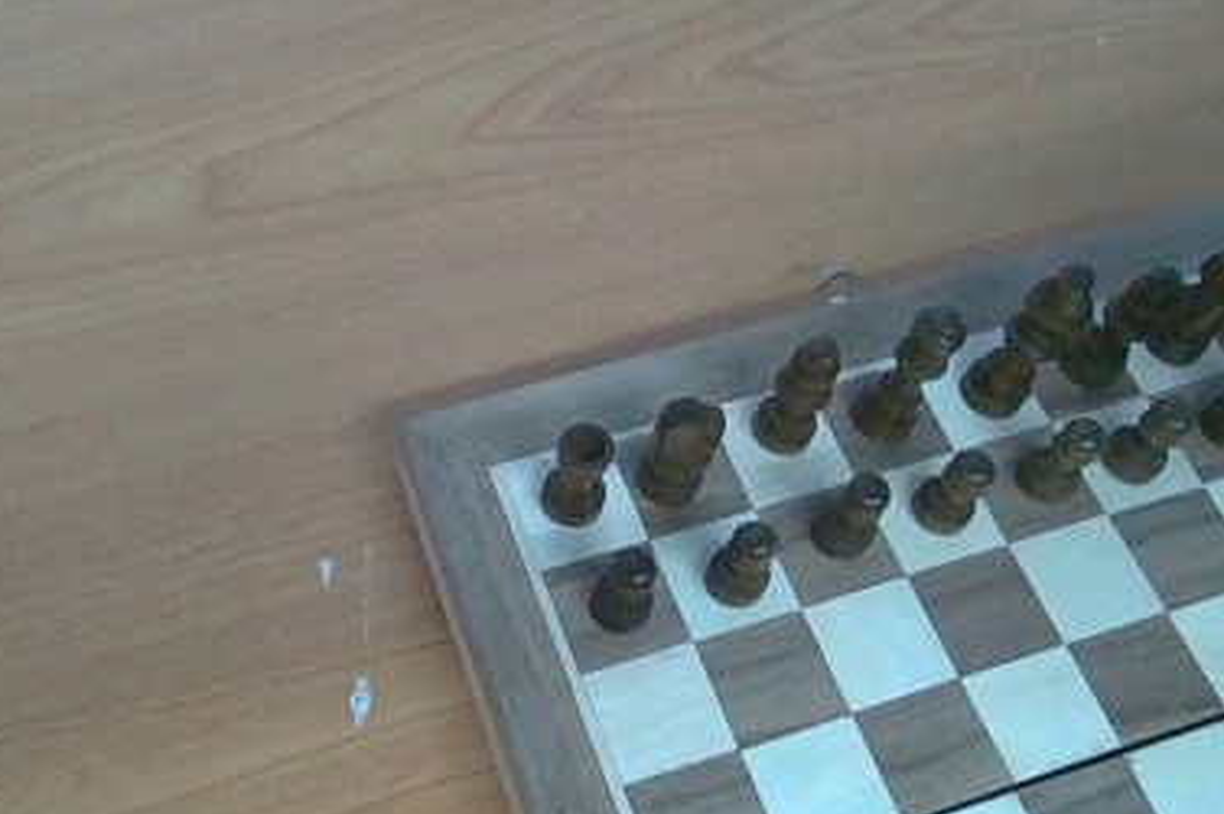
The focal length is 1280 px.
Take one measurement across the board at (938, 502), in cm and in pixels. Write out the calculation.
Real size ~ 14.5 cm
Edge pixels: (869, 294), (1030, 779)
Apparent size = sqrt((1030 - 869)**2 + (779 - 294)**2) = 511 px
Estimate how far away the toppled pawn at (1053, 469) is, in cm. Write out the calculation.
Real size ~ 2.7 cm
Edge pixels: (1027, 496), (1098, 425)
Apparent size = sqrt((1098 - 1027)**2 + (496 - 425)**2) = 100 px
Depth = focal length * real size / apparent size = 1280 * 2.7 / 100 = 34.6 cm
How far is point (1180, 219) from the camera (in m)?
0.390
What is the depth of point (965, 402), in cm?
35.8
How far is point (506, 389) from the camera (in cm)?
38.6
